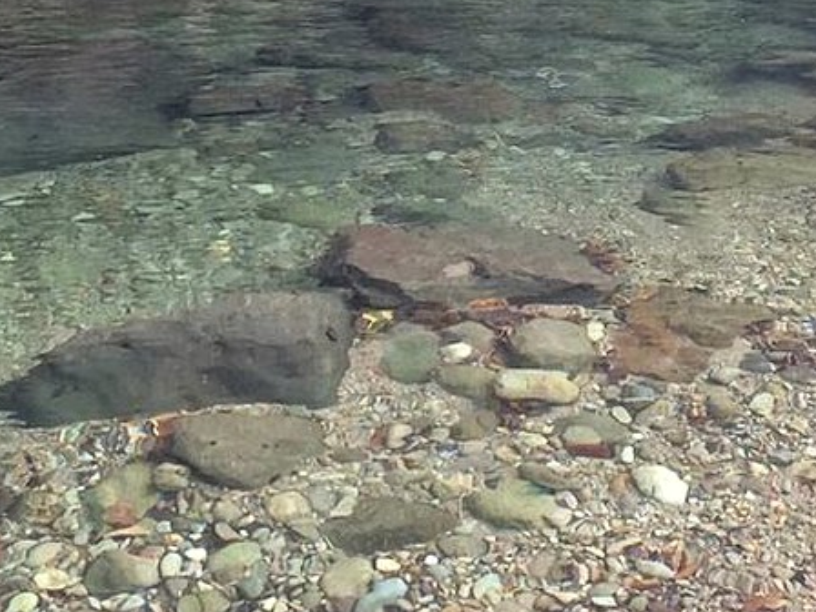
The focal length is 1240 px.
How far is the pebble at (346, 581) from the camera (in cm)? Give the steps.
Endpoints: (320, 578), (371, 578)
True size ≈ 10.3 cm
Size in pixels = 371 − 320 = 51 px
Depth = focal length × true size / size in pixels = 1240 × 10.3 / 51 = 250.4 cm
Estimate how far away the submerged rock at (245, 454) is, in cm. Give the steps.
Endpoints: (167, 447), (324, 447)
True size ≈ 37.1 cm
Size in pixels = 324 − 167 = 157 px
Depth = focal length × true size / size in pixels = 1240 × 37.1 / 157 = 293.0 cm
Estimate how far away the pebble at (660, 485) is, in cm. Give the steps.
Endpoints: (631, 470), (688, 496)
True size ≈ 14.2 cm
Size in pixels = √((688 − 631)² + (496 − 470)²) = 63 px
Depth = focal length × true size / size in pixels = 1240 × 14.2 / 63 = 279.5 cm
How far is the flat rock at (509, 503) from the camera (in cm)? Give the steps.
Endpoints: (467, 510), (565, 510)
True size ≈ 21.7 cm
Size in pixels = 565 − 467 = 98 px
Depth = focal length × true size / size in pixels = 1240 × 21.7 / 98 = 274.6 cm
